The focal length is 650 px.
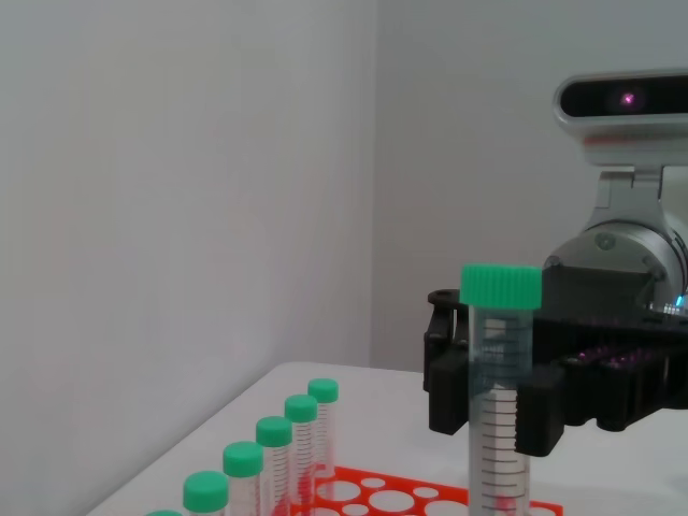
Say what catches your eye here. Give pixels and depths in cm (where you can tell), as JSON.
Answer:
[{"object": "rack", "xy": [375, 497], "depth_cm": 43.5}, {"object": "tube", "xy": [500, 324]}]

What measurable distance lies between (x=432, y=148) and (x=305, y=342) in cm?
40.8

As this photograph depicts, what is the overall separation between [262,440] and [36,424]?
19.8 cm

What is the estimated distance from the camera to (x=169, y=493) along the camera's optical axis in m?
0.545

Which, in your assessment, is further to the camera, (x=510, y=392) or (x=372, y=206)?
(x=372, y=206)

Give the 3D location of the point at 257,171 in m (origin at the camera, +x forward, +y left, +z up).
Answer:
(0.748, 0.091, 0.102)

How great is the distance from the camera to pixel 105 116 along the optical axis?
0.518 meters

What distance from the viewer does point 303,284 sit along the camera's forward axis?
894mm

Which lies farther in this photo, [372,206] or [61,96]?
[372,206]

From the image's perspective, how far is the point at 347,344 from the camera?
1.070m

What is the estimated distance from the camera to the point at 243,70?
0.704 metres

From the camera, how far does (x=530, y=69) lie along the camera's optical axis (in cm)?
103.3

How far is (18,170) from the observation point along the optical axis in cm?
44.5

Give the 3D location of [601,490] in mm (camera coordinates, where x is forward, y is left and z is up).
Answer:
(560, -224, -195)

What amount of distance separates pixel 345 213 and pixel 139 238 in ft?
1.621

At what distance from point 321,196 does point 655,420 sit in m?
0.499

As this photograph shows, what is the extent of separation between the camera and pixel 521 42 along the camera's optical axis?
3.381 feet

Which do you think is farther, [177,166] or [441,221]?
[441,221]
